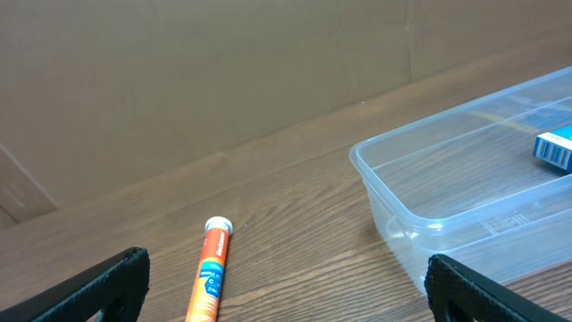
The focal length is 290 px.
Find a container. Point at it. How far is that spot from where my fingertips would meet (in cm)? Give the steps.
Where the fingertips would meet: pixel (284, 265), depth: about 9.5 cm
Container: pixel (471, 199), depth: about 31.3 cm
Forward = object depth - fingertip depth = 31.3 - 9.5 = 21.8 cm
Right of the fingertips: about 20.1 cm
Down from the fingertips: about 0.7 cm
Total distance = sqrt(forward^2 + right^2 + down^2) = sqrt(21.8^2 + 20.1^2 + 0.7^2) = 29.7 cm
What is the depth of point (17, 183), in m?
0.574
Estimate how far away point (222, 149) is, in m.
0.623
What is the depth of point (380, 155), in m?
0.290
